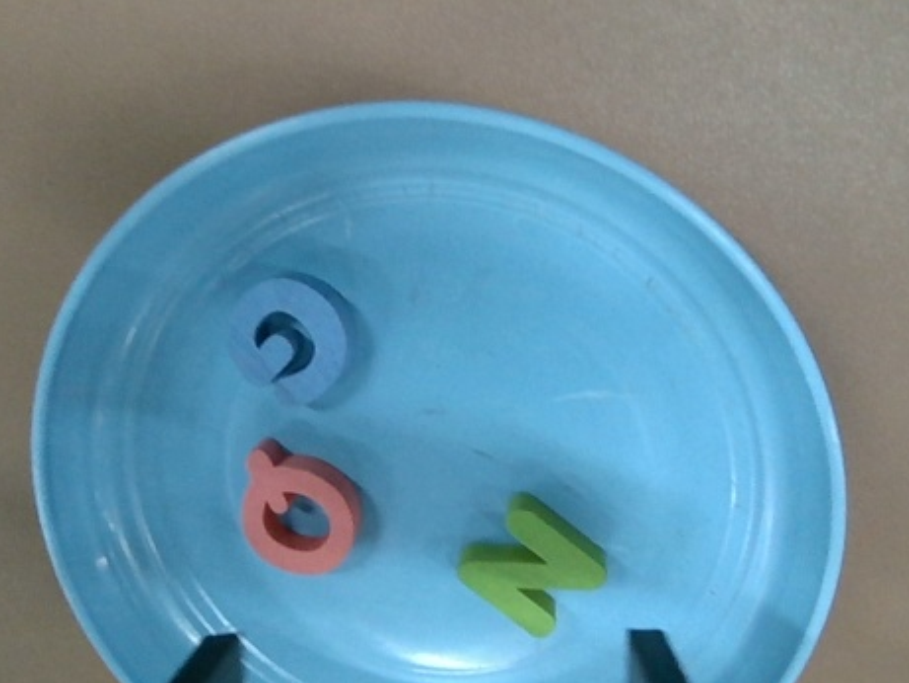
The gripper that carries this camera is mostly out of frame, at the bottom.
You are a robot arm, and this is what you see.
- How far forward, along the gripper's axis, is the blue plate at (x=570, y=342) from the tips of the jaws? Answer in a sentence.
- To be level with the blue plate, the gripper must still advance 31 millimeters.
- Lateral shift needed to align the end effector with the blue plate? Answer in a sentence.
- Compared with the fingertips, the blue plate sits off to the side by 32 millimeters right.
